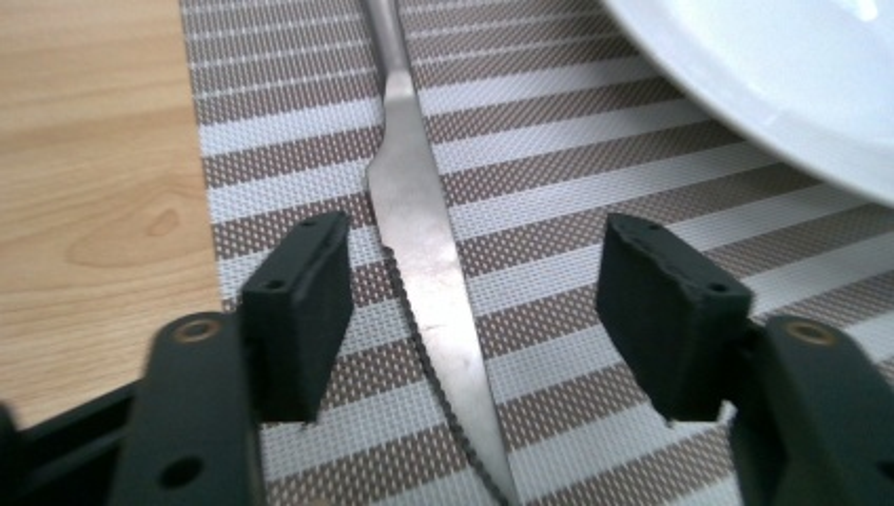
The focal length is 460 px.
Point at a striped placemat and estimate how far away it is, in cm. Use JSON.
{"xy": [549, 159], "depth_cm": 14.9}
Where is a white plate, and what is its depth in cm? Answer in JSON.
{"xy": [779, 85], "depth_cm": 16.8}
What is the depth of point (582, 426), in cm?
11.5
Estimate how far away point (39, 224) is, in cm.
12.1
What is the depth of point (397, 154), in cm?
14.0
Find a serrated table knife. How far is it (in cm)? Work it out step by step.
Position in the image: (426, 247)
Endpoints: (397, 264), (456, 249)
Size in pixels = √((456 - 397)² + (264 - 249)²) = 61 px
Actual size ≈ 1.7 cm
Distance = focal length · actual size / size in pixels = 460 · 1.7 / 61 = 12.8 cm
